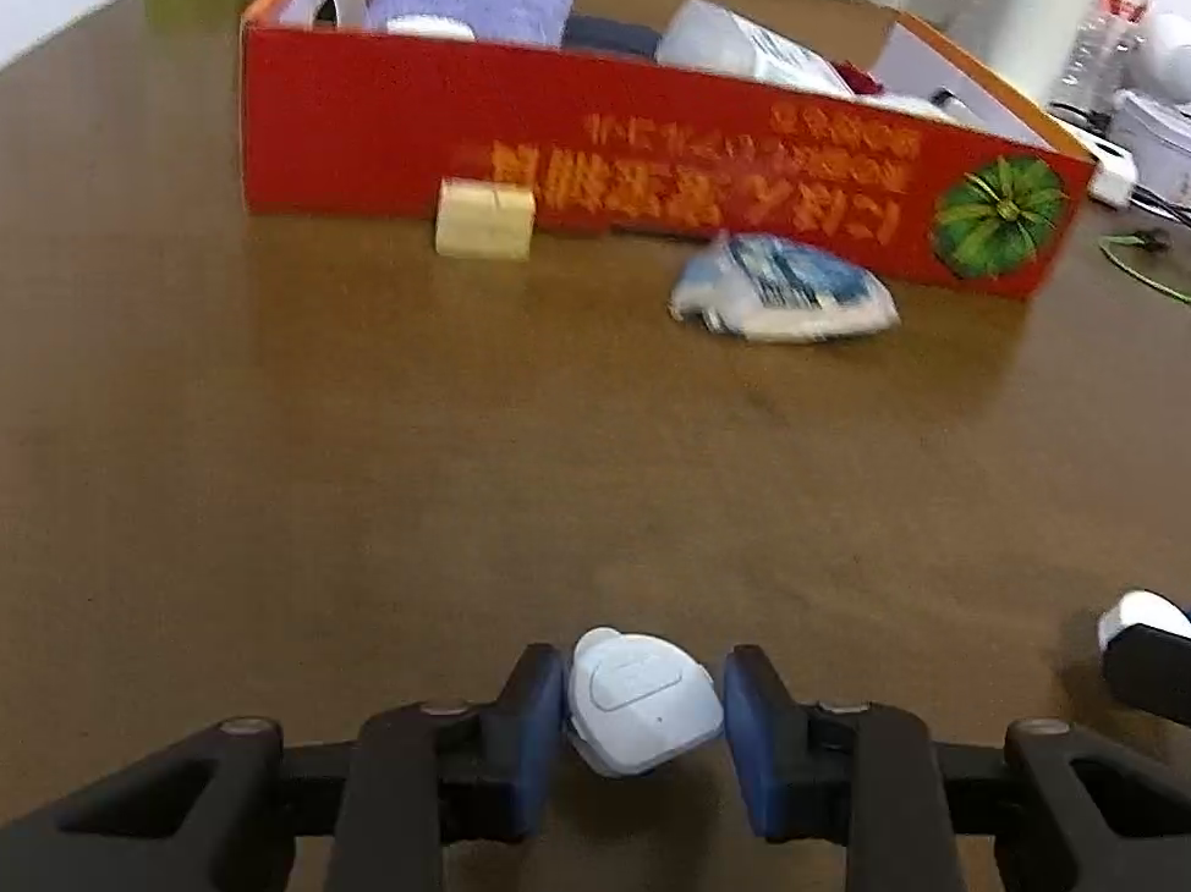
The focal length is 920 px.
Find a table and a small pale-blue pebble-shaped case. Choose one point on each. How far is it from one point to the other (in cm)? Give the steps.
Table: at (168, 420), depth ≈ 20.9 cm
Small pale-blue pebble-shaped case: at (641, 716), depth ≈ 14.4 cm
Gap in the image plane ≈ 13.0 cm
Depth gap = 20.9 - 14.4 = 6.5 cm
Straight-line distance = √(gap in the image plane² + depth gap²) = √(13.0² + 6.5²) = 14.5 cm
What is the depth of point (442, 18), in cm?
37.7
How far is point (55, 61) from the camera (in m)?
0.386
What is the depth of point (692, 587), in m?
0.205
